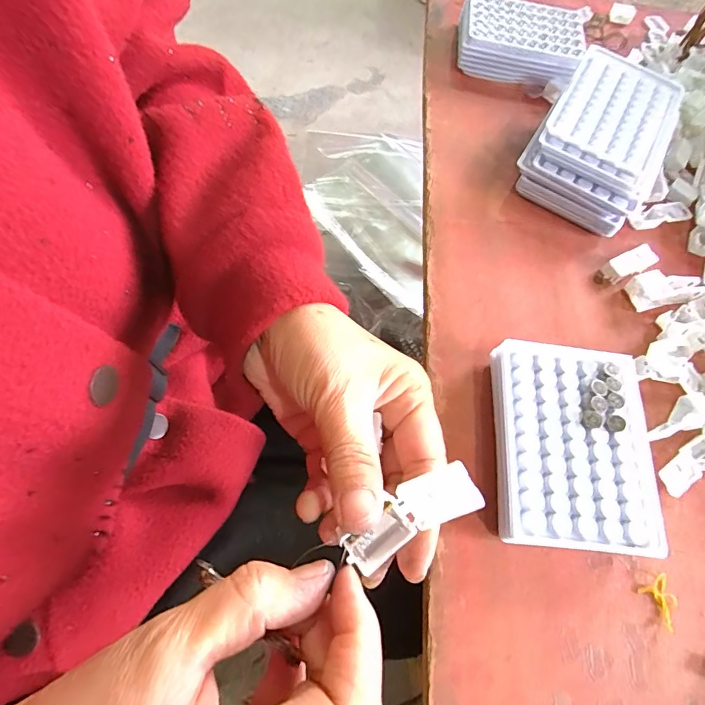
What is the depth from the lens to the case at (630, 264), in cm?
37.2
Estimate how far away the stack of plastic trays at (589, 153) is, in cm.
39.4
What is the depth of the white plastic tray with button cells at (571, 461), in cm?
28.9
